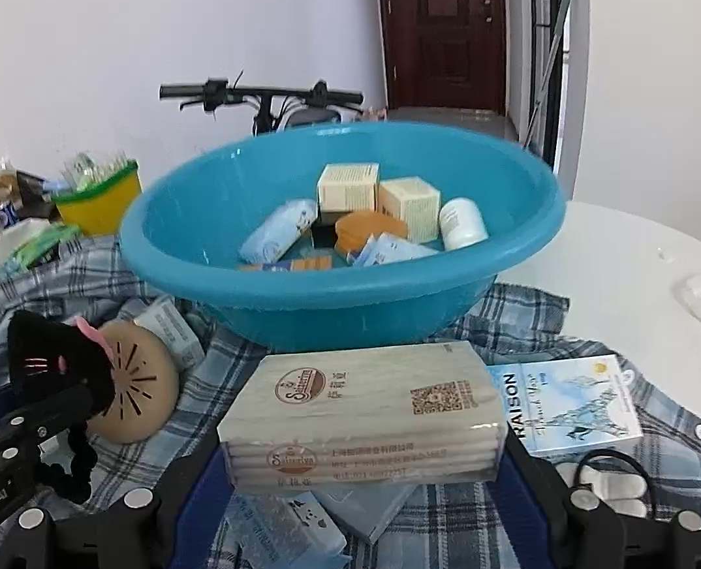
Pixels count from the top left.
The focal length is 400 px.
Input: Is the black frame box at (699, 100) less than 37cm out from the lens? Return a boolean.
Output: This image doesn't seem to have a black frame box in it.
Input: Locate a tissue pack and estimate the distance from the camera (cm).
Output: (366, 419), 9.4cm
